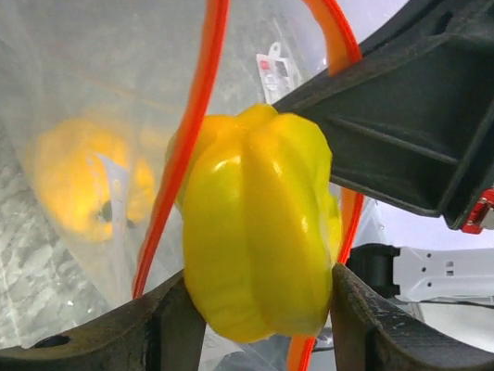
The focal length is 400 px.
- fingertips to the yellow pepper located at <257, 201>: 2 in
